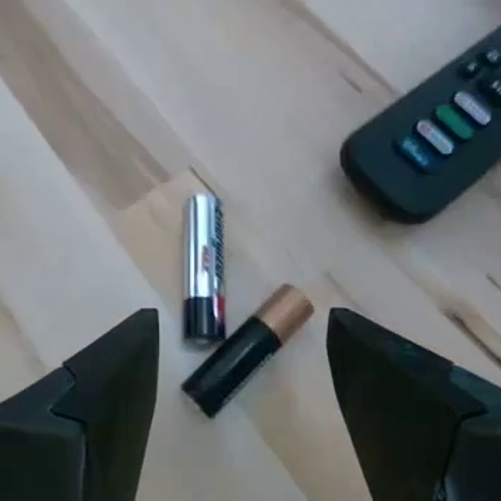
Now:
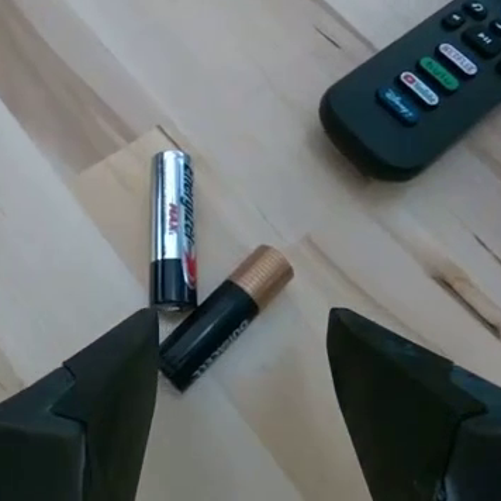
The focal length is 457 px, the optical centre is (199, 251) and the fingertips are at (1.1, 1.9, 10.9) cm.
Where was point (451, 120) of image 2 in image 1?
[464, 168]
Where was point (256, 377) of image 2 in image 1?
[279, 404]
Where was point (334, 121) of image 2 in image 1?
[354, 169]
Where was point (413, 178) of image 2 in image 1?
[428, 220]
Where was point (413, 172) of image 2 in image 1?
[427, 216]
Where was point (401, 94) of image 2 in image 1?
[417, 143]
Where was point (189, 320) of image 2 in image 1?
[218, 353]
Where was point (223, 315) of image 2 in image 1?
[248, 349]
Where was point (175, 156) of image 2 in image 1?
[207, 200]
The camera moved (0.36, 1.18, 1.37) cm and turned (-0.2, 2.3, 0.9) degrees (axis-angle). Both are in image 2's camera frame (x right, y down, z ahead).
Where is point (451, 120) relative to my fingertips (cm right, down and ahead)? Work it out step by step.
Same point in image 1: (464, 168)
Lens distortion: small
Without the rotation = (464, 168) rotated by (0.2, -2.3, -0.9) degrees = (439, 164)
Shift in y = 164 − 120 = 44 px
Pixels from centre = 164 − 251 = -87 px
Depth = (focal length × move down − pixels from centre × move ahead) / shift = (457 × 1.18 − (-87) × 1.37) / 44 = (539.26 − (-119.19)) / 44 = 658.45 / 44 = 15.0 cm
Right of the camera = (x − centre x) × depth / focal length = (451 − 199) × 15.0 / 457 = 8.3 cm
Down from the camera = (y − centre y) × depth / focal length = (120 − 251) × 15.0 / 457 = -4.3 cm
Offset = (right, down, depth) − fingertips = (8.3, -4.3, 15.0) − (1.1, 1.9, 10.9) = (7.2, -6.2, 4.1) cm
Between the fingers? no
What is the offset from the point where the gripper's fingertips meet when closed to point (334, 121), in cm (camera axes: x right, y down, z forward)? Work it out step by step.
Same point in image 1: (354, 169)
Lens distortion: small
Without the rotation = (354, 169) rotated by (0.2, -2.3, -0.9) degrees = (333, 166)
Shift in y = 166 − 121 = 45 px
Pixels from centre = 166 − 251 = -85 px
Depth = (focal length × move down − pixels from centre × move ahead) / shift = (457 × 1.18 − (-85) × 1.37) / 45 = (539.26 − (-116.45)) / 45 = 655.71 / 45 = 14.6 cm
Right of the camera = (x − centre x) × depth / focal length = (334 − 199) × 14.6 / 457 = 4.3 cm
Down from the camera = (y − centre y) × depth / focal length = (121 − 251) × 14.6 / 457 = -4.2 cm
Offset = (right, down, depth) − fingertips = (4.3, -4.2, 14.6) − (1.1, 1.9, 10.9) = (3.2, -6.1, 3.7) cm
Between the fingers? no
